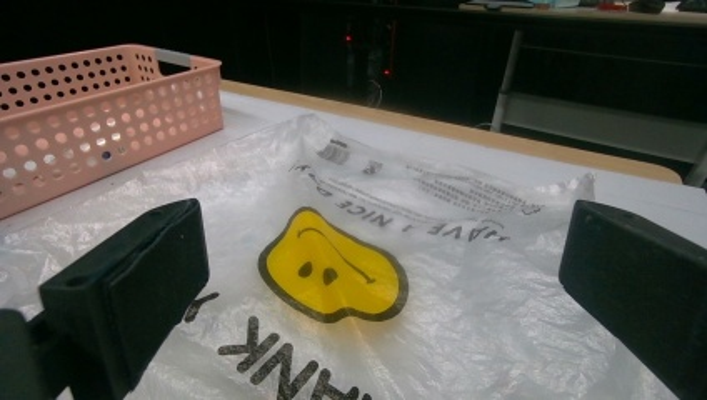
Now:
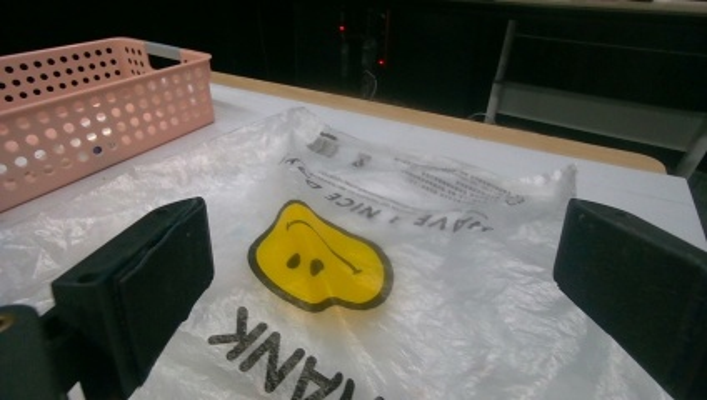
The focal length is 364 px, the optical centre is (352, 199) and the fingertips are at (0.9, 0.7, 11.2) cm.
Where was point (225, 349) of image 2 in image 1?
[236, 360]
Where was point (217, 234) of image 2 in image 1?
[226, 241]
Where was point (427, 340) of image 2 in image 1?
[446, 354]
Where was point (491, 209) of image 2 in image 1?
[506, 218]
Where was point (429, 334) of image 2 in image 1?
[447, 347]
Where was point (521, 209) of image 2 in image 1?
[537, 218]
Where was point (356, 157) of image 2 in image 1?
[366, 164]
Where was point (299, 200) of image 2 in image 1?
[310, 207]
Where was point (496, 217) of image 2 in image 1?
[512, 226]
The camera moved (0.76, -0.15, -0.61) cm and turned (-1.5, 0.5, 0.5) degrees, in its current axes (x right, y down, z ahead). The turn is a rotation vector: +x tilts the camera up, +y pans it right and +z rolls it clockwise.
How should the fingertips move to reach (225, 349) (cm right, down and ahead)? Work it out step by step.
Same point in image 1: (236, 360)
Lens distortion: small
Corrected for the turn = (236, 360) rotated by (1.5, -0.5, -0.5) degrees = (235, 350)
Disparity in x = 235 - 225 = 10 px
Pixels from centre = 235 - 352 = -117 px
Depth = (focal length * move right - pixels from centre * move ahead) / disparity = (364 * 0.76 - (-117) * (-0.61)) / 10 = (276.64 - 71.37) / 10 = 205.27 / 10 = 20.5 cm
Right of the camera = (x - centre x) * depth / focal length = (225 - 352) * 20.5 / 364 = -7.2 cm
Down from the camera = (y - centre y) * depth / focal length = (349 - 199) * 20.5 / 364 = 8.4 cm
From the fingertips = (right, down, depth) - fingertips = (-7.2, 8.4, 20.5) - (0.9, 0.7, 11.2) = (-8.1, 7.7, 9.3) cm
Is that point where the fingertips would close? no
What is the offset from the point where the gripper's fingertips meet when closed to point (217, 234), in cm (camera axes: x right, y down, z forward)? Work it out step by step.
Same point in image 1: (226, 241)
Lens distortion: small
Corrected for the turn = (226, 241) rotated by (1.5, -0.5, -0.5) degrees = (223, 233)
Disparity in x = 223 - 217 = 6 px, too small to triangulate
Depth by eye ≈ 28.6 cm
Right of the camera = (x - centre x) * depth / focal length = (217 - 352) * 28.6 / 364 = -10.6 cm
Down from the camera = (y - centre y) * depth / focal length = (234 - 199) * 28.6 / 364 = 2.8 cm
From the fingertips = (right, down, depth) - fingertips = (-10.6, 2.8, 28.6) - (0.9, 0.7, 11.2) = (-11.5, 2.1, 17.4) cm
Is that point where the fingertips would close? no
